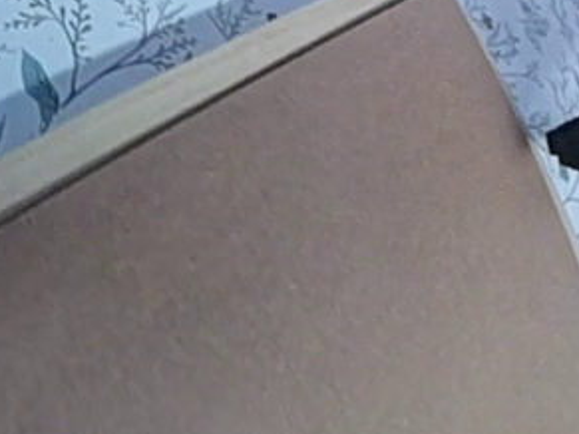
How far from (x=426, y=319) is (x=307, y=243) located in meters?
0.076

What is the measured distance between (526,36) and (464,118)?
0.637 ft

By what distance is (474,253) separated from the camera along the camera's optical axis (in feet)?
1.109

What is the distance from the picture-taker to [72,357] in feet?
0.633

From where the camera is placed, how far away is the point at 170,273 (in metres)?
0.221

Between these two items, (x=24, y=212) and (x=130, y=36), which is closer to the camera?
(x=24, y=212)

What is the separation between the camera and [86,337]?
19.8 cm

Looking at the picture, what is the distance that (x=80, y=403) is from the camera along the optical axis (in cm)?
19.2

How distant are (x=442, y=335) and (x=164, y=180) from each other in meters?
0.155

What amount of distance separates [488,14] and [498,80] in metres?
0.097

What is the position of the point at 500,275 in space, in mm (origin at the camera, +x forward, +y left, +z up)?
(351, -113, -30)

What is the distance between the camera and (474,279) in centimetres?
33.3

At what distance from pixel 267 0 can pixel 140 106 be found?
121 millimetres

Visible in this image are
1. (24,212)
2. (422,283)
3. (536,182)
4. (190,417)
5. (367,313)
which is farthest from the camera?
(536,182)

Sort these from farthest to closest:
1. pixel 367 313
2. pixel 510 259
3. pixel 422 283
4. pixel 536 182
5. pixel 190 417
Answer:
pixel 536 182 → pixel 510 259 → pixel 422 283 → pixel 367 313 → pixel 190 417

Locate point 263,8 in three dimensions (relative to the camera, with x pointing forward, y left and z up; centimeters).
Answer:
(31.6, 1.0, 9.9)

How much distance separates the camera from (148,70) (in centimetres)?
26.3

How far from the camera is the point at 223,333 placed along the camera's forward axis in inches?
9.04

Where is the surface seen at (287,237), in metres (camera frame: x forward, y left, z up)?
(0.257, 0.001, -0.008)

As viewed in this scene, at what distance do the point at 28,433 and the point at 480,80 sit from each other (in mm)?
312

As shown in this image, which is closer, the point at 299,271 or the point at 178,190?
the point at 178,190

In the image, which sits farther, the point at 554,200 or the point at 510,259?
the point at 554,200

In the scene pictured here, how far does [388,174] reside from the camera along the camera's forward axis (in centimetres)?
30.6
